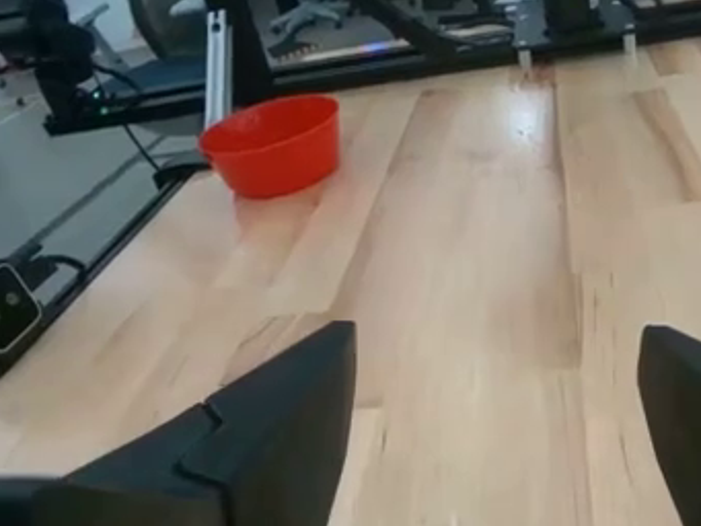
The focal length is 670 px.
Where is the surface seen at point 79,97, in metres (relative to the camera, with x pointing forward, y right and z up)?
(0.850, -0.322, 0.201)

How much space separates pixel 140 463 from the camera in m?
0.065

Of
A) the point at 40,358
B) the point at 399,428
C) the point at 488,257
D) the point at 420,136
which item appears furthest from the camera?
the point at 420,136

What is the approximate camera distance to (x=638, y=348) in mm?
299

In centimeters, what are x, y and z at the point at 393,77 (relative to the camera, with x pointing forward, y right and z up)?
(72.6, 4.9, 20.4)

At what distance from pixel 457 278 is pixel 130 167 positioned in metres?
0.506

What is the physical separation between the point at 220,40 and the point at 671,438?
0.713 meters

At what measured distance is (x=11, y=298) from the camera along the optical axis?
1.440 feet

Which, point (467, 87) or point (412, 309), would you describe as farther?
point (467, 87)

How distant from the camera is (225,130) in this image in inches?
22.77

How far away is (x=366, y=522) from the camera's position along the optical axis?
0.874 feet

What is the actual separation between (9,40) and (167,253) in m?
0.447

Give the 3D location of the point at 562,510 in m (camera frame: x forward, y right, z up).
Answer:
(0.243, 0.079, -0.093)

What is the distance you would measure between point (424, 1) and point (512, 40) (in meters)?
0.407

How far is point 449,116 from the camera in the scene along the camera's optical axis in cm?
60.1

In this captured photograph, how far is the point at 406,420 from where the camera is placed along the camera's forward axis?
12.00 inches

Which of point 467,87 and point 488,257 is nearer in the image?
point 488,257

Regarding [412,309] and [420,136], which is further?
[420,136]

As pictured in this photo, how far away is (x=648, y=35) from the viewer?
0.638 m

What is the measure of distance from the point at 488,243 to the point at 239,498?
0.360m

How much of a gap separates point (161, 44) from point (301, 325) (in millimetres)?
2260

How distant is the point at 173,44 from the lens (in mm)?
2401

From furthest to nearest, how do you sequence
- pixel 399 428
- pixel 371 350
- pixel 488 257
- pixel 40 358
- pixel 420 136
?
pixel 420 136
pixel 40 358
pixel 488 257
pixel 371 350
pixel 399 428
